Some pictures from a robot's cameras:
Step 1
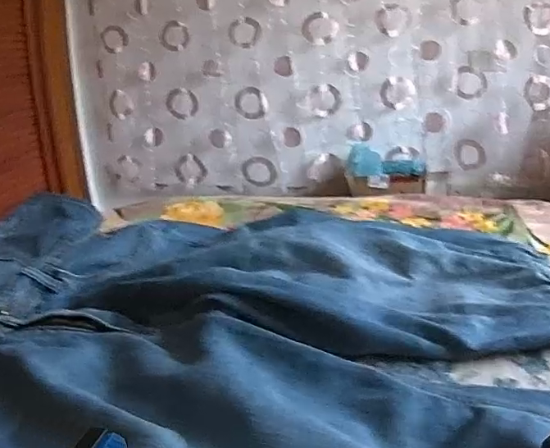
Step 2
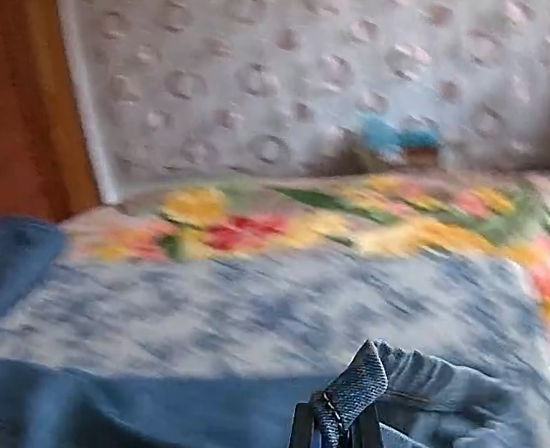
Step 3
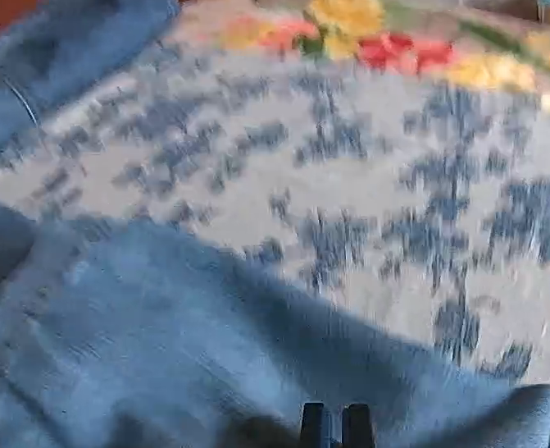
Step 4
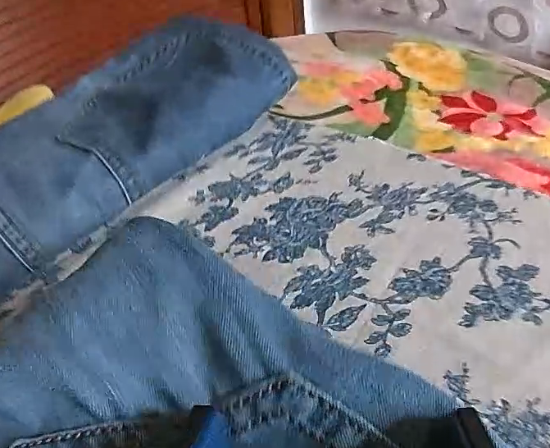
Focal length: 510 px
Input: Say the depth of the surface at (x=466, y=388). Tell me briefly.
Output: Estimated at 0.2 metres.
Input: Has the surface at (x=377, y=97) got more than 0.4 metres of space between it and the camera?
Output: Yes
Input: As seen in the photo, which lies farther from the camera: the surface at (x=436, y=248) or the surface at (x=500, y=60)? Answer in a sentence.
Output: The surface at (x=500, y=60), it's more distant.
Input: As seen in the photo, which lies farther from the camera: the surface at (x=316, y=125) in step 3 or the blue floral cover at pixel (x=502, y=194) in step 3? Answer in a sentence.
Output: The surface at (x=316, y=125) in step 3 is further.
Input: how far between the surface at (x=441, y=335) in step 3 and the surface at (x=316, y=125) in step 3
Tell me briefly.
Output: About 0.2 metres apart.
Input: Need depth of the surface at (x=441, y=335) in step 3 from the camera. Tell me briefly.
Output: 0.2 metres from the camera.
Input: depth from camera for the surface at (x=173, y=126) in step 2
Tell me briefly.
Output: Somewhere near 2.3 metres.
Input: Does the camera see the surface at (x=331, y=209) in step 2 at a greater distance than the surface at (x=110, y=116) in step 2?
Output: No
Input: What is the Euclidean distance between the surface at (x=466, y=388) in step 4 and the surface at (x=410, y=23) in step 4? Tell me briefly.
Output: Estimated: 1.9 metres.
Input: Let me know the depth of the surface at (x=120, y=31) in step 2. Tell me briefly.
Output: Roughly 2.2 metres.
